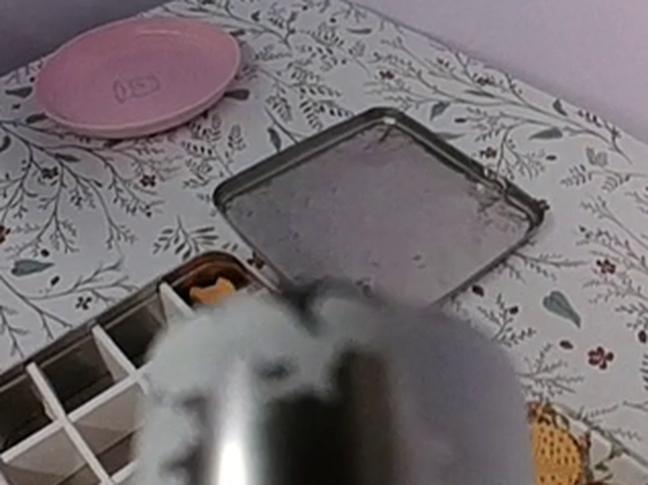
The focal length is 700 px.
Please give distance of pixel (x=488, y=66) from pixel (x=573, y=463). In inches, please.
Approximately 16.7 inches.
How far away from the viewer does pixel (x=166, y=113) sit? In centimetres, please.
It's about 59.8 centimetres away.
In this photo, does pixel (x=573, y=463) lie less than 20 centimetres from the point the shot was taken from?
no
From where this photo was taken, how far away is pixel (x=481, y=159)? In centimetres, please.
54.6 centimetres or so.
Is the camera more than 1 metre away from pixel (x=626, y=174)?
no
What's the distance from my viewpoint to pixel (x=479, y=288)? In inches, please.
17.8 inches from the camera.
